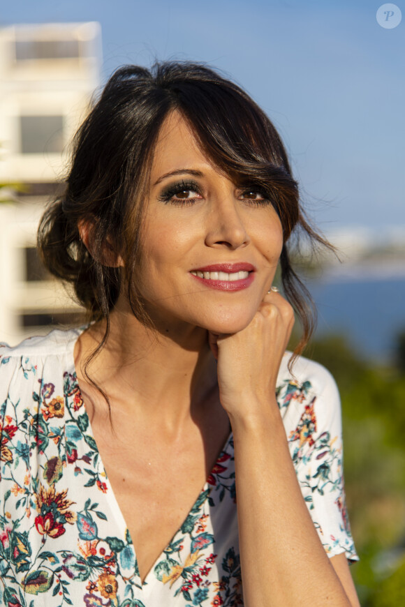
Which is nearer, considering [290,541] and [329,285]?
[290,541]

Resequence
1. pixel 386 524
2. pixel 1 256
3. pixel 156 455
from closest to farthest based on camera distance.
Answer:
pixel 156 455
pixel 386 524
pixel 1 256

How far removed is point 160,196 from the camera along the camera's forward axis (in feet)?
7.06

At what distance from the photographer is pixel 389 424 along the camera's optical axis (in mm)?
8875

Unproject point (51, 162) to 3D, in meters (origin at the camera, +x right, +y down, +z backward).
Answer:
(-0.70, -0.65, -2.93)

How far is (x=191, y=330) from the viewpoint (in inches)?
96.6

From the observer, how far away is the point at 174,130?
2186 mm

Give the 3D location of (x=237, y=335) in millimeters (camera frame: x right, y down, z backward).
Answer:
(124, 116, -2273)

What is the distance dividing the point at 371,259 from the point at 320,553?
286 inches

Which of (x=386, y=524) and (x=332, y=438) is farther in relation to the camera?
(x=386, y=524)

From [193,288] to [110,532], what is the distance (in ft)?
2.88

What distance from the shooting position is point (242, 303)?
2186 mm

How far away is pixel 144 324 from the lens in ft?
7.79

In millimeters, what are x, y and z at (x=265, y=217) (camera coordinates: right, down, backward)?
(225, -307, -2260)

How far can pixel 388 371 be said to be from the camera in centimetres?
1052

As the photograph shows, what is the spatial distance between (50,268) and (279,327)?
1.10 metres

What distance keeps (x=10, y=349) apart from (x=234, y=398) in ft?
2.87

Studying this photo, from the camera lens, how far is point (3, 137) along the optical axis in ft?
79.6

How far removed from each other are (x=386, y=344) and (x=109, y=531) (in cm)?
1039

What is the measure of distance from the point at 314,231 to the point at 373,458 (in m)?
5.34

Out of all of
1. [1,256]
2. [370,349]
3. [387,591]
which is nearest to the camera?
[387,591]

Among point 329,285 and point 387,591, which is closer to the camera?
point 387,591

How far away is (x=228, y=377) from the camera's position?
7.32 feet
